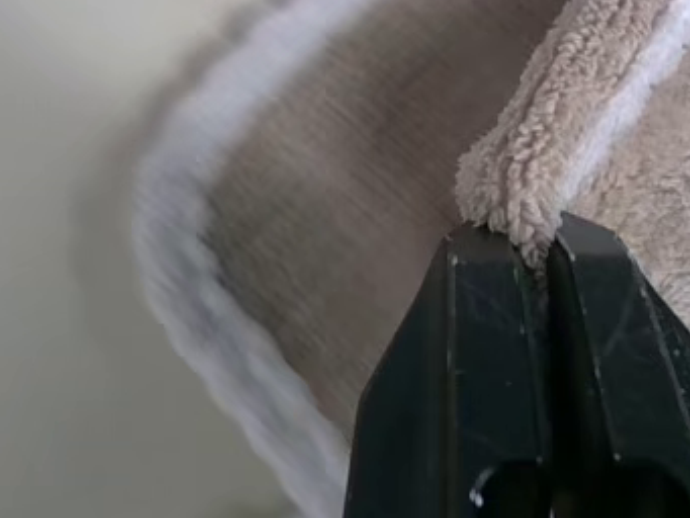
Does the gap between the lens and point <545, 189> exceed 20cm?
no
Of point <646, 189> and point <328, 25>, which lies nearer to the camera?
point <646, 189>
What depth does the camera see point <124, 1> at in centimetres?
13.0cm
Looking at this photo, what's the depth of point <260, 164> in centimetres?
11.9cm
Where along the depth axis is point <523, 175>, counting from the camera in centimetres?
8.6cm
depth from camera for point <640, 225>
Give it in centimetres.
10.4cm
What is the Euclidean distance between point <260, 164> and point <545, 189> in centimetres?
4.9cm
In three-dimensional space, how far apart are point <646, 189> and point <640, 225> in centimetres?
0.5cm
